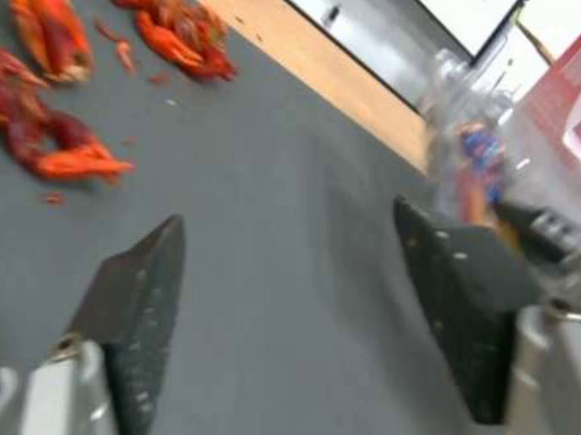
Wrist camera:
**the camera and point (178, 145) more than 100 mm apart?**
Yes

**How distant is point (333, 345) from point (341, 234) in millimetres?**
About 105 mm

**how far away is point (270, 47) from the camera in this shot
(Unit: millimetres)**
About 528 mm

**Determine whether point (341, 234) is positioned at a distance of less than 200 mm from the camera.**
No

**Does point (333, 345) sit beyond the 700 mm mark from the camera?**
No

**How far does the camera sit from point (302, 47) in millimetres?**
About 619 mm

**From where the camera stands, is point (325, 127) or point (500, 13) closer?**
Point (325, 127)

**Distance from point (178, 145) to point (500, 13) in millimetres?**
About 3186 mm

